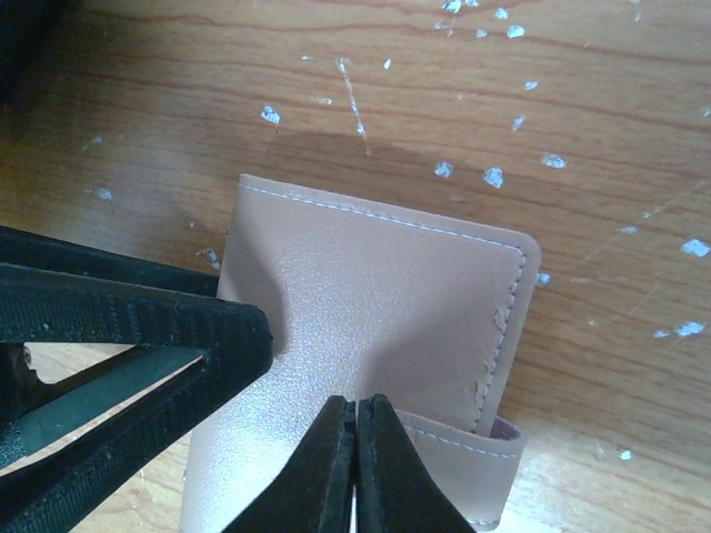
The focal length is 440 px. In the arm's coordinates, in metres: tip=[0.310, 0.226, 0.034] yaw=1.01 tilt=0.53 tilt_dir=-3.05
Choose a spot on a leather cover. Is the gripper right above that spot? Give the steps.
Leather cover: pixel (401, 302)
Where the gripper would land: (392, 377)
Offset right in the image ≈ 0.008 m
Offset up in the image ≈ 0.024 m
Image right, in the arm's axes = (cos(yaw), sin(yaw)) = (cos(1.01), sin(1.01)) = (0.532, 0.847)
Image up, in the arm's axes = (-sin(yaw), cos(yaw)) = (-0.847, 0.532)
Move = offset right × image right + offset up × image up = 0.008 × (0.532, 0.847) + 0.024 × (-0.847, 0.532) = (-0.016, 0.020) m
Goal = tip + move = (0.310, 0.226) + (-0.016, 0.020) = (0.294, 0.246) m
Length of the move = √((-0.016)² + 0.020²) = 0.026 m
Lined up (within 0.02 m)? 0.026 ≥ 0.02, so no
